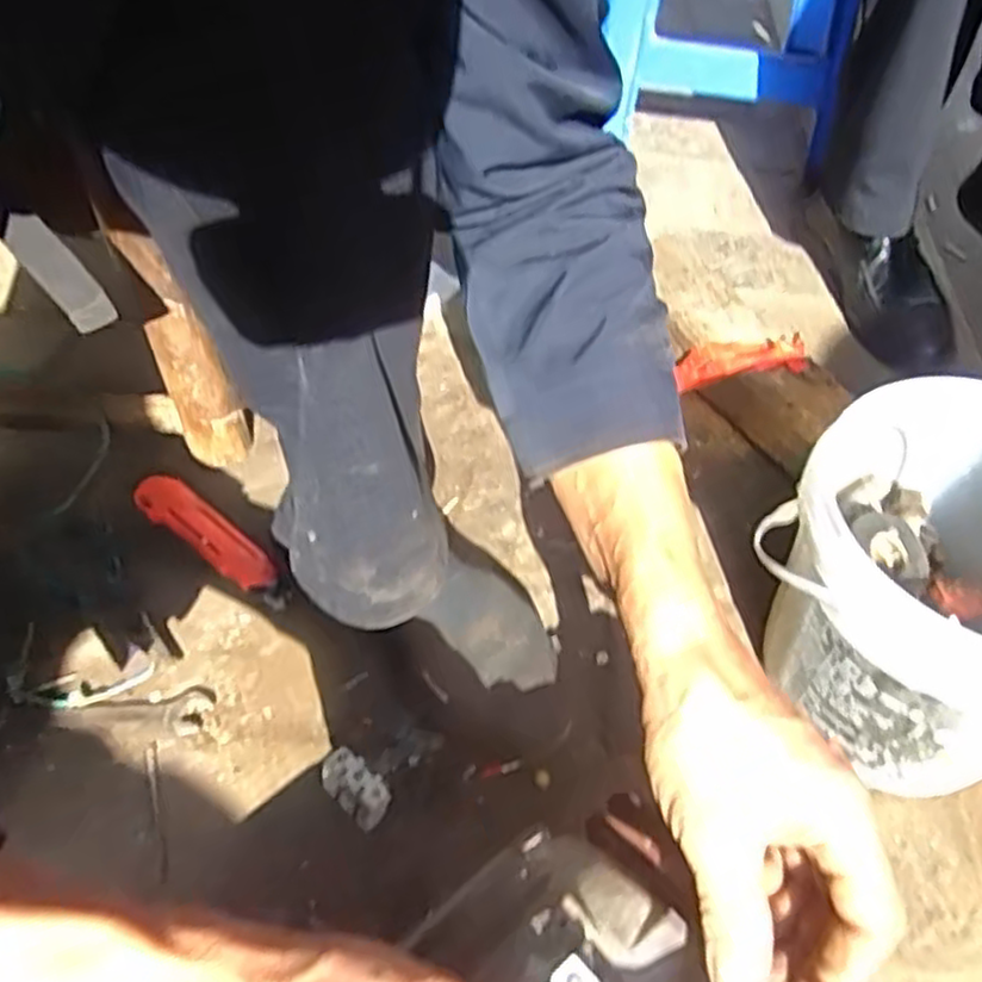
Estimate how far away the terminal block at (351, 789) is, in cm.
52.0
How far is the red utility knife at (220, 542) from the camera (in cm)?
63.6
